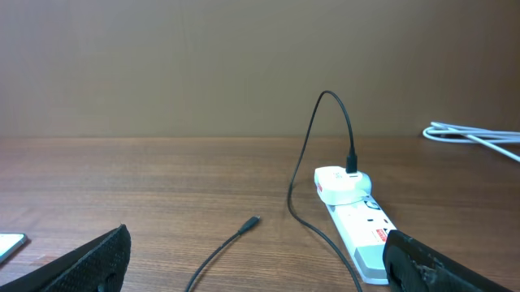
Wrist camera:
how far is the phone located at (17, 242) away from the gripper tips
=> It's 413 millimeters.
